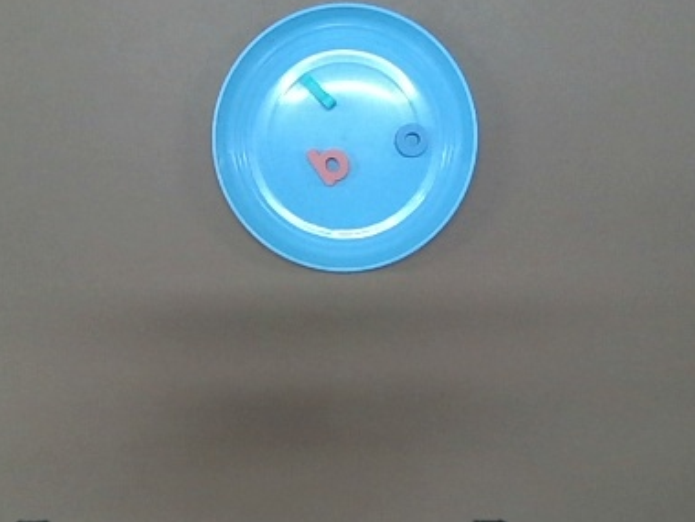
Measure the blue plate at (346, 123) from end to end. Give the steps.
Physical size ~ 19.7 cm
Edge pixels: (345, 4), (345, 270)
Size in the image = 270 - 4 = 266 px
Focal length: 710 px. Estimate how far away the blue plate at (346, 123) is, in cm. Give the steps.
Depth = focal length * physical size / size in the image = 710 * 19.7 / 266 = 52.6 cm
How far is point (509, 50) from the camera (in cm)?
53.7
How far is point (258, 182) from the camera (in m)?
0.549
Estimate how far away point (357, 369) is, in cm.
58.1
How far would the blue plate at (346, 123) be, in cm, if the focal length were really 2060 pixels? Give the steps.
Depth = focal length * physical size / size in the image = 2060 * 19.7 / 266 = 152.6 cm
